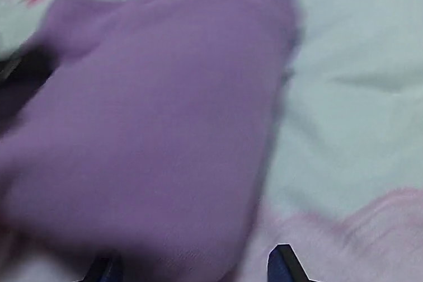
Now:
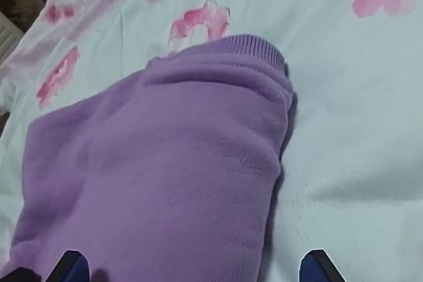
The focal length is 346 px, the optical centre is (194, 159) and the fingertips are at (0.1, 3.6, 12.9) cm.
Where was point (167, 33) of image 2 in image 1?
out of view
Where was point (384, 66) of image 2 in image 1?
[375, 17]
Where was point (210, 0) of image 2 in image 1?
out of view
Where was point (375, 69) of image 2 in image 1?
[369, 17]
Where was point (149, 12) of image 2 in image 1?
out of view
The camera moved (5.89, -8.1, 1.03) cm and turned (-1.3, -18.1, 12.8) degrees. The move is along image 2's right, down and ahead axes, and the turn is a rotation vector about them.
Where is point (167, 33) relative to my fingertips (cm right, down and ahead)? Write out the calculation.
Match in image 1: out of view, so can't triangulate
Depth by eye ≈ 25.8 cm
Right of the camera ≈ -2.1 cm
Down from the camera ≈ -9.8 cm
Offset = (right, down, depth) - fingertips = (-2.1, -9.8, 25.8) - (0.1, 3.6, 12.9) = (-2.2, -13.4, 12.9) cm
Between the fingers? no
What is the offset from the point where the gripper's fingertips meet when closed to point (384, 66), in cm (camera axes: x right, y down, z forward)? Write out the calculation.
Match in image 1: (375, 17)
Lens distortion: too large to triangulate
Depth by eye ≈ 12.9 cm
Right of the camera ≈ 8.2 cm
Down from the camera ≈ -4.0 cm
Offset = (right, down, depth) - fingertips = (8.2, -4.0, 12.9) - (0.1, 3.6, 12.9) = (8.1, -7.6, 0.0) cm
Between the fingers? no
